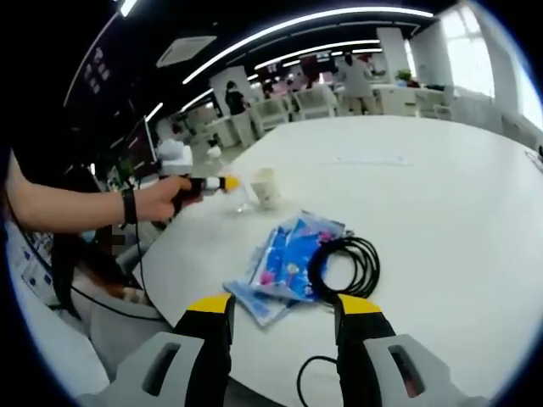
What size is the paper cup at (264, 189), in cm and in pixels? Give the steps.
Actual size ≈ 9.9 cm
Edges: (259, 170), (271, 209)
Size in the image = √((271 - 259)² + (209 - 170)²) = 41 px
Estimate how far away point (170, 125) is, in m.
4.035
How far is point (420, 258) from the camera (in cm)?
21.7
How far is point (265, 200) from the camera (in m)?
0.418
